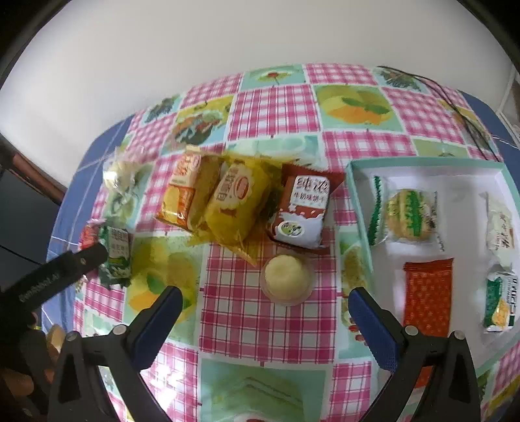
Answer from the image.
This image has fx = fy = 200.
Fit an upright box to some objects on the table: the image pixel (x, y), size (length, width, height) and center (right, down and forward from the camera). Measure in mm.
yellow wrapped bread: [232, 217], [95, 72, 47], [-29, -11, 184] mm

